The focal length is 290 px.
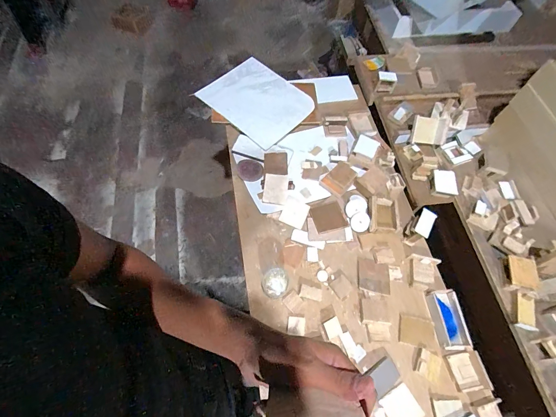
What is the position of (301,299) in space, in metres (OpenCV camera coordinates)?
(0.060, 0.233, 0.741)

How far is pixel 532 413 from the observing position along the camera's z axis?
662mm

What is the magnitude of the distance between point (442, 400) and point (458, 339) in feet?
0.460

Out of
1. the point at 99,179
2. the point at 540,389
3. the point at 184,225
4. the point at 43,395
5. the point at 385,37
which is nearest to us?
the point at 43,395

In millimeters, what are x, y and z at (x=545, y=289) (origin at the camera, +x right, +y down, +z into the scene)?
(653, 198, 706)

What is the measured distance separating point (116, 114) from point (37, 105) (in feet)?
1.389

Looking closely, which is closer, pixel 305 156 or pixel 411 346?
pixel 411 346

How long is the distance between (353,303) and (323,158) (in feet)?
1.481

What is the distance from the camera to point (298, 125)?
968 mm

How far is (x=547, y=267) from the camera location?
0.741m

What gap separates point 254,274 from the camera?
77.9cm

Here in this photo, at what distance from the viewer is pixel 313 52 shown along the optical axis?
2.012 m

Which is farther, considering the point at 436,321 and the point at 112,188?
the point at 112,188

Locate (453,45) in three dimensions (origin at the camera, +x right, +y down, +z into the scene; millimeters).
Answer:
(694, -645, 1145)

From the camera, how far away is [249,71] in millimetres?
1048

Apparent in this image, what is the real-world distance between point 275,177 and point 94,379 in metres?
0.651

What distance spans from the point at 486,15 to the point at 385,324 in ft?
3.946

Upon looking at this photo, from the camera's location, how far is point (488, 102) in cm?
103.0

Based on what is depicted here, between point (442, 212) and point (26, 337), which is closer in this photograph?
point (26, 337)

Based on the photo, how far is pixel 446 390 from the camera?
2.151 ft

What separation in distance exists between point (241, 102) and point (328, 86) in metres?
0.324

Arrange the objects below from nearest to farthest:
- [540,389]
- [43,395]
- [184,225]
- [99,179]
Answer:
[43,395]
[540,389]
[184,225]
[99,179]

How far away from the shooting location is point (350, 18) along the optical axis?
153.8 centimetres
